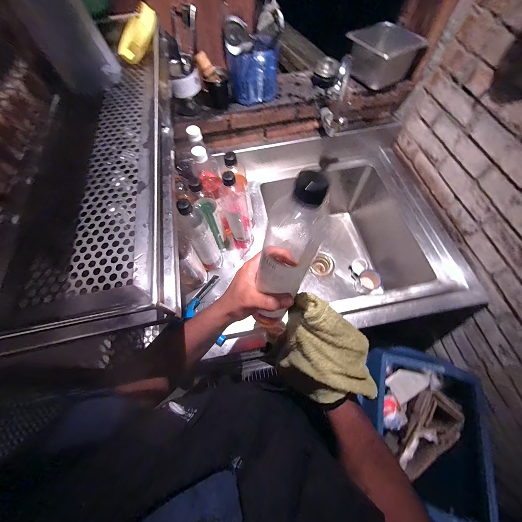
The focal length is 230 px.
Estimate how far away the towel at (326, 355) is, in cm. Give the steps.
Opposite edges: (316, 296), (317, 402)
Physical span ≈ 16.1 cm
Span in the image = √((317 - 316)² + (402 - 296)²) = 106 px
Distance = focal length × physical span / span in the image = 230 × 16.1 / 106 = 34.9 cm
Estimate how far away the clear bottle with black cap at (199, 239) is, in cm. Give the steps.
Opposite edges: (179, 199), (218, 268)
Physical span ≈ 21.1 cm
Span in the image = √((218 - 179)² + (268 - 199)²) = 79 px
Distance = focal length × physical span / span in the image = 230 × 21.1 / 79 = 61.4 cm
